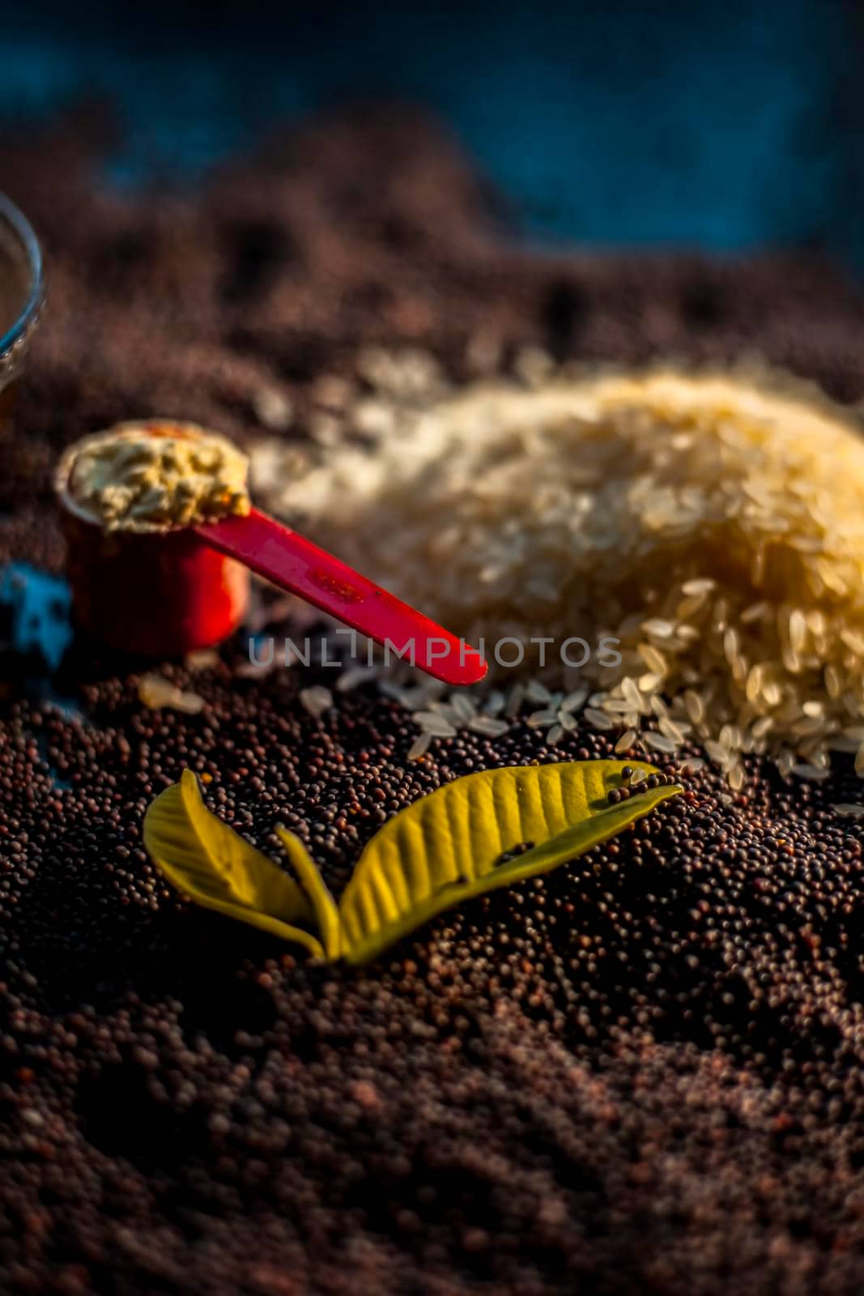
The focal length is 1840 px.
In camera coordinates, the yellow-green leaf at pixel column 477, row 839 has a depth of 31.9 centimetres.
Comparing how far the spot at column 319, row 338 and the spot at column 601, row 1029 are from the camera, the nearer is the spot at column 601, row 1029.
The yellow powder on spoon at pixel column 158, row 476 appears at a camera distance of 36.1 centimetres.
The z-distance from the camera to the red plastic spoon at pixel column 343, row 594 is 35.3 centimetres.
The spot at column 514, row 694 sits 36.7 centimetres from the camera.
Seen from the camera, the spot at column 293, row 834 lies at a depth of 33.2 centimetres.
